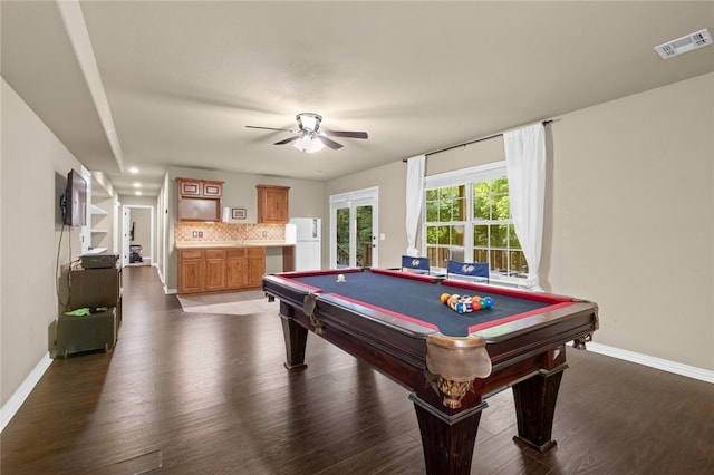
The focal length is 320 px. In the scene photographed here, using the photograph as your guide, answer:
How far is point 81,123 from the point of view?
10.1ft

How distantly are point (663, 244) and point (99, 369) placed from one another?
5246mm

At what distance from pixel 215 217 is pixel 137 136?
262cm

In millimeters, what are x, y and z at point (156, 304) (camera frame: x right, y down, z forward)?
(-3347, 1128, 5391)

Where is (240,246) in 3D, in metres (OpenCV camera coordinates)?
(-2.47, 0.20, 6.84)

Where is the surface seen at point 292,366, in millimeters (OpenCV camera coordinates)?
(-570, 1144, 2863)

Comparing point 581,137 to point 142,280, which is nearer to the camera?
point 581,137

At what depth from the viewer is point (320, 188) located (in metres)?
8.35

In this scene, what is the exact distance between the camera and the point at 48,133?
3.13 metres

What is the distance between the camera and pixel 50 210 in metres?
3.14

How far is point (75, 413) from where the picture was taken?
2184mm

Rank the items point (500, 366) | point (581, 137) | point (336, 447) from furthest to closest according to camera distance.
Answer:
point (581, 137), point (336, 447), point (500, 366)

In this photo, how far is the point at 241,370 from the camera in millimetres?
2846

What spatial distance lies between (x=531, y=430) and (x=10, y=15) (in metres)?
3.50

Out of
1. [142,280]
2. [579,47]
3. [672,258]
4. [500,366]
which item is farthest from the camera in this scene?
[142,280]

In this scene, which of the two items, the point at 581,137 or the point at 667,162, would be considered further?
the point at 581,137

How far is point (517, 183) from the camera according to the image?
158 inches

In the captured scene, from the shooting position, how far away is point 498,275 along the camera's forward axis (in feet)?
14.4

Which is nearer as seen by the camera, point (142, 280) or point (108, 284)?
point (108, 284)

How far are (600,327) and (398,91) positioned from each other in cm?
320

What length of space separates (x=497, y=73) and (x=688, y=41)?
124cm

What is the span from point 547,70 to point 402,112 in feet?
4.62

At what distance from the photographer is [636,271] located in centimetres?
315
